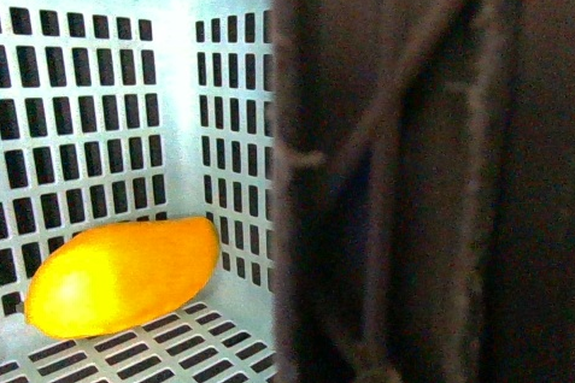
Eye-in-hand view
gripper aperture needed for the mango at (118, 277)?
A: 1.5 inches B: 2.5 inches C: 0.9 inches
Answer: B
